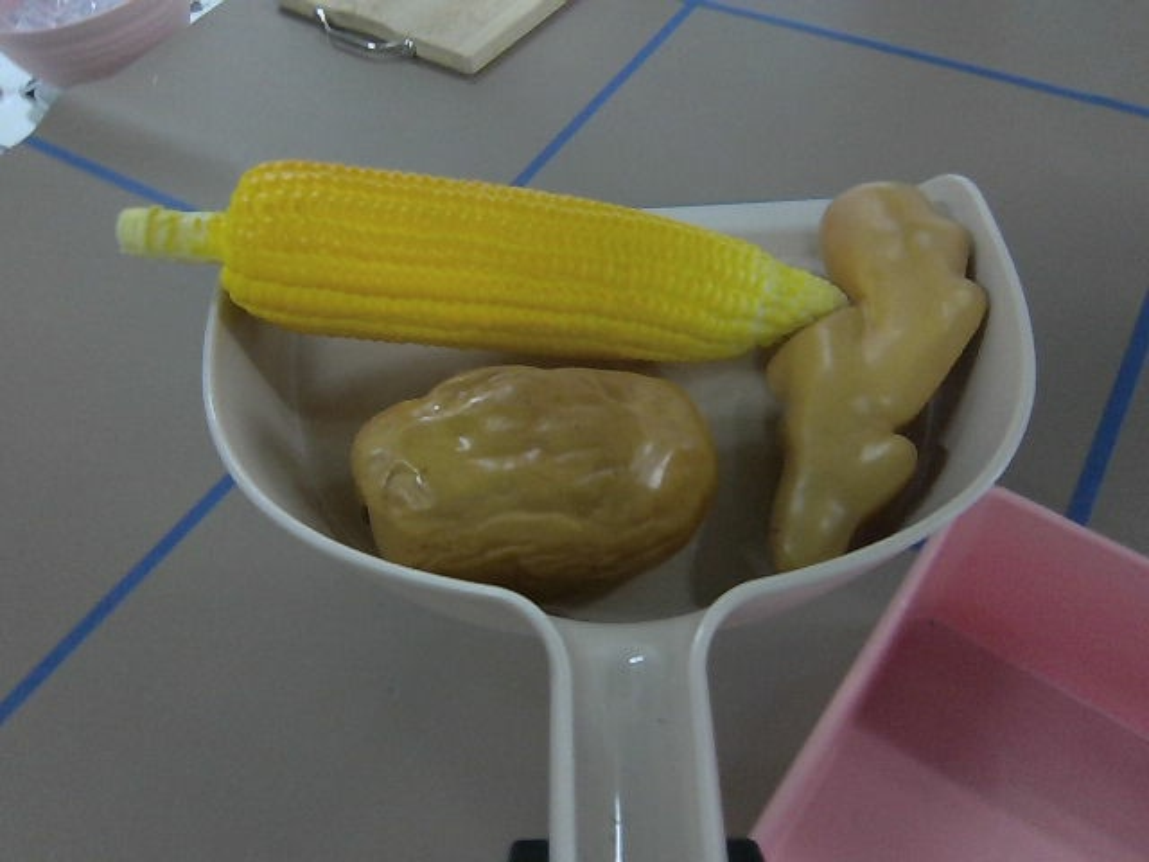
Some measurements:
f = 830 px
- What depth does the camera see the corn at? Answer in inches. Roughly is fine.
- 8 inches.
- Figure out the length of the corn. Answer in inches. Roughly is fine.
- 7 inches.
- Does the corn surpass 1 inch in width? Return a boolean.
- True
